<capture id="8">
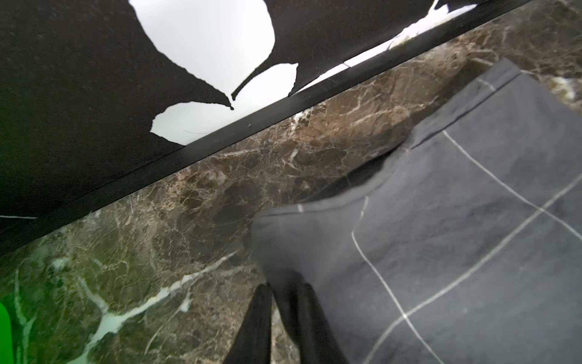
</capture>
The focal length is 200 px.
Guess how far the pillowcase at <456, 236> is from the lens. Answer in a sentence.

The pillowcase at <456, 236> appears at a camera distance of 11 cm.

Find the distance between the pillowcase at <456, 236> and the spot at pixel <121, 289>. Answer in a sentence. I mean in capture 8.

A string stretched from the pillowcase at <456, 236> to the spot at pixel <121, 289> would measure 22 cm.

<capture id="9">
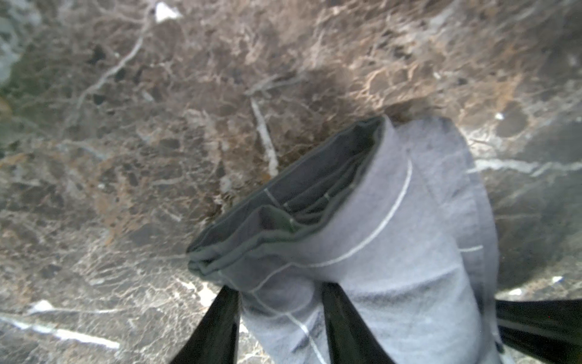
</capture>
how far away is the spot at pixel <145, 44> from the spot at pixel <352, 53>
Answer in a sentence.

The distance separating the spot at pixel <352, 53> and the spot at pixel <145, 44> is roughly 8 cm.

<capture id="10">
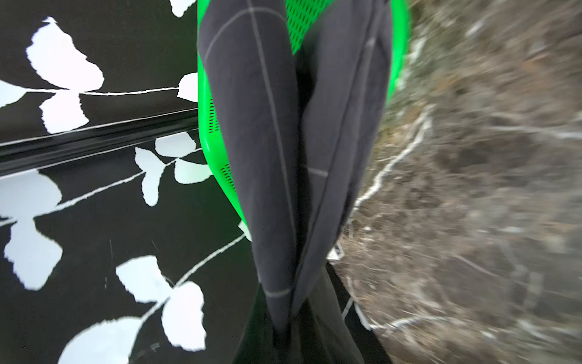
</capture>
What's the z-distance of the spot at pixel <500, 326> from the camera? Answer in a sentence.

The z-distance from the camera to the spot at pixel <500, 326> is 22 cm.

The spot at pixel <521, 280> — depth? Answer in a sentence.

Along the camera's viewing axis, the spot at pixel <521, 280> is 20 cm out.

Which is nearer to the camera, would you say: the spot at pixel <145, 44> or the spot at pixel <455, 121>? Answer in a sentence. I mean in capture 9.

Measured from the camera, the closer of the spot at pixel <145, 44> and the spot at pixel <455, 121> is the spot at pixel <145, 44>.

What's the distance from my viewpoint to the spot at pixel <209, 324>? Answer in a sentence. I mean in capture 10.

The camera sees the spot at pixel <209, 324> at a depth of 32 cm.

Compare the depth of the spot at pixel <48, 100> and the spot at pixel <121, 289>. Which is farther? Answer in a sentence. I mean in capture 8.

For the spot at pixel <48, 100> versus the spot at pixel <121, 289>, the deeper object is the spot at pixel <121, 289>.

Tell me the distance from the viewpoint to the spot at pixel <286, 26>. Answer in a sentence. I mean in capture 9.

Judging by eye, the spot at pixel <286, 26> is 8 cm from the camera.

